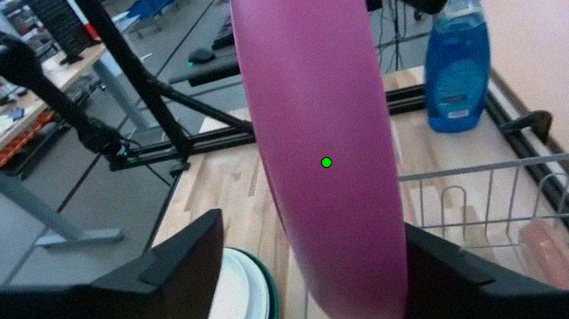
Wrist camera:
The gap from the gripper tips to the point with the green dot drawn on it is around 52 mm.
